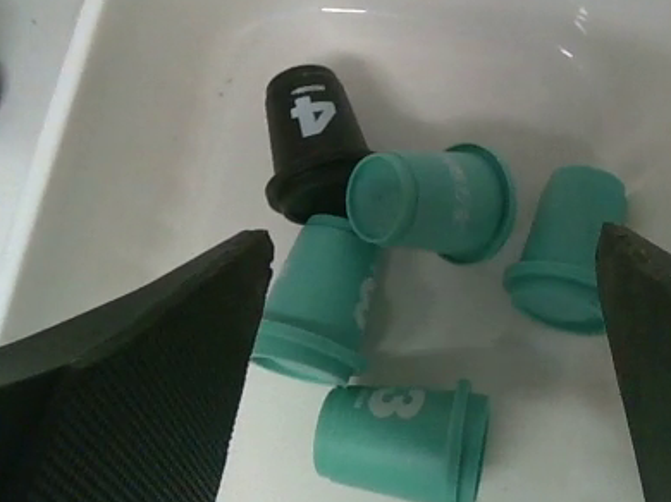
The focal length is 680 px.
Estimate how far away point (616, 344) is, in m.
0.136
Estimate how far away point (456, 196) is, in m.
0.186
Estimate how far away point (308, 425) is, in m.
0.203
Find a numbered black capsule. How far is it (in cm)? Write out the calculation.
Pixel: (315, 136)
Opposite edges: (317, 66), (317, 214)
Size in pixels = 214 - 66 = 148 px
Actual size ≈ 4.6 cm
Depth = focal length · actual size / size in pixels = 680 · 4.6 / 148 = 21.1 cm
